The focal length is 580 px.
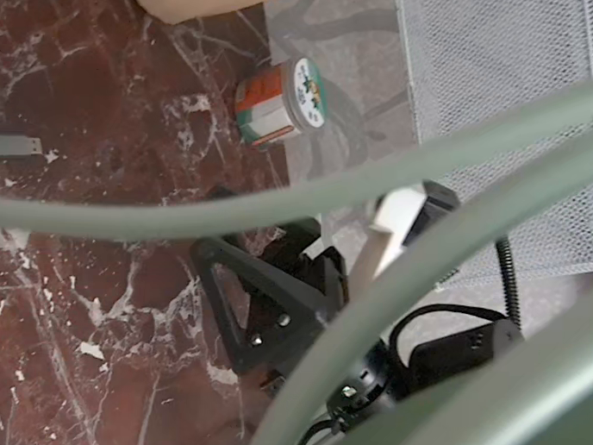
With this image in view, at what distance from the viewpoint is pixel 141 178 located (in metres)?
0.582

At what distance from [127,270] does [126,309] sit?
3.5 centimetres

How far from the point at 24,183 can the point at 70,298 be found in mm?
95

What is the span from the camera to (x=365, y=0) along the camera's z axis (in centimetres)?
85.8

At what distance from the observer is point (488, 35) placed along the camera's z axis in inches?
30.54

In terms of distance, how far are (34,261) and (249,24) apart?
468 mm

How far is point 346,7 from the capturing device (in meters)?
0.869

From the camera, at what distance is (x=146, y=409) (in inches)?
20.67

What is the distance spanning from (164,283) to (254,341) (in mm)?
267

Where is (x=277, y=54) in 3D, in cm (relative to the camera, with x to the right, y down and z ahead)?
(-3.2, -21.0, 86.6)

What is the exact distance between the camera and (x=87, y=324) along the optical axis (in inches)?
19.16

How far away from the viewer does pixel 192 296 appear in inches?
24.23

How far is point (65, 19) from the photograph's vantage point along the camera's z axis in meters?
0.532

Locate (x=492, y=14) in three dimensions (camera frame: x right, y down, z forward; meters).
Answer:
(0.223, -0.218, 0.766)

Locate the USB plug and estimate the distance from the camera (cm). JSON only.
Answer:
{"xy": [14, 146], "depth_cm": 45.8}
